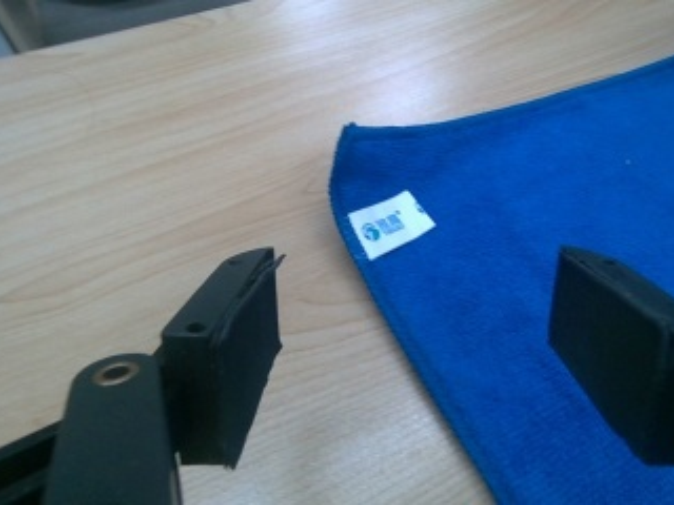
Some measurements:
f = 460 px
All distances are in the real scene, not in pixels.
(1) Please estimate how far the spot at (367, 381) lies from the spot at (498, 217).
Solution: It comes to 0.091 metres.
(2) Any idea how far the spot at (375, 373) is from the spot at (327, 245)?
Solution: It's about 0.058 metres.
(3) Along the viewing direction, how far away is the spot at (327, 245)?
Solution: The spot at (327, 245) sits about 0.189 metres away.
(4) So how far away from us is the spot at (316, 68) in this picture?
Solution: It's 0.268 metres away.
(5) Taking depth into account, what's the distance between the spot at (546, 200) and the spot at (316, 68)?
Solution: About 0.152 metres, straight-line.
